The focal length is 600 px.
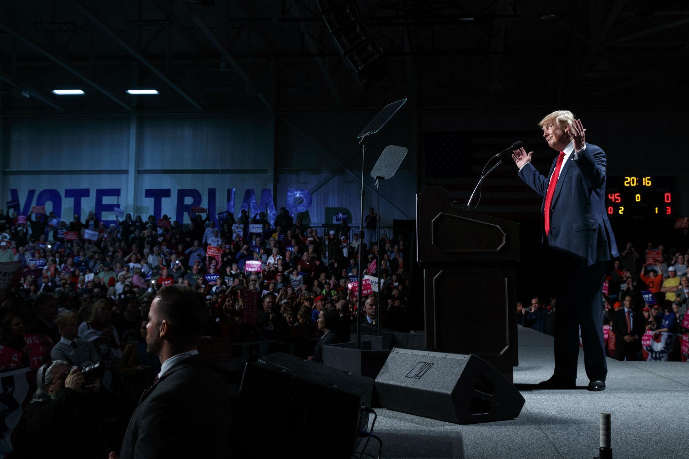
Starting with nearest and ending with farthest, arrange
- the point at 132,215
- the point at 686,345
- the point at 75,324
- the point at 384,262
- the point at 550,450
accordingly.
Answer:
the point at 550,450 < the point at 75,324 < the point at 686,345 < the point at 384,262 < the point at 132,215

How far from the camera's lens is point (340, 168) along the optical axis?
18618 millimetres

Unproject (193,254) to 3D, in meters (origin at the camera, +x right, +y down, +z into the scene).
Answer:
(-4.02, 0.65, 15.95)

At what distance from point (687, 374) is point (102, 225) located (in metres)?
16.7

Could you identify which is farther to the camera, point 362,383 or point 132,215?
point 132,215

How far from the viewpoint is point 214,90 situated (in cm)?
1810

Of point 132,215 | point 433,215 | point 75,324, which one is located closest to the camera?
point 433,215

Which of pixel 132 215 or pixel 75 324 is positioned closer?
pixel 75 324

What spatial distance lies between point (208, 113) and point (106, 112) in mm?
3401

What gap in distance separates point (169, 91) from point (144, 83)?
810 mm

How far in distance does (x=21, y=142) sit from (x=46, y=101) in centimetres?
223

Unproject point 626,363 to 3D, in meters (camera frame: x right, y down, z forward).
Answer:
(2.30, 1.10, 4.87)

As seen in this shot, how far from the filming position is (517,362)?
10.1 ft

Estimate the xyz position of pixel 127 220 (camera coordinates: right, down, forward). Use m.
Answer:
(-6.24, -0.27, 17.31)

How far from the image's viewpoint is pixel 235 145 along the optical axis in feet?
62.9

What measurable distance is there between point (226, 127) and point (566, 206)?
17.1 metres

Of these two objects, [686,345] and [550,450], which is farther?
[686,345]

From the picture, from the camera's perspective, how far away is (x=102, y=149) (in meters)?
19.7

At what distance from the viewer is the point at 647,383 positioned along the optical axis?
360 cm

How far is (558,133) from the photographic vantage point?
3.27 metres

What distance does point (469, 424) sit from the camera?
254cm

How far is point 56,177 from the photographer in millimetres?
19831

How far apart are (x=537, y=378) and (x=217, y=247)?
38.6 feet
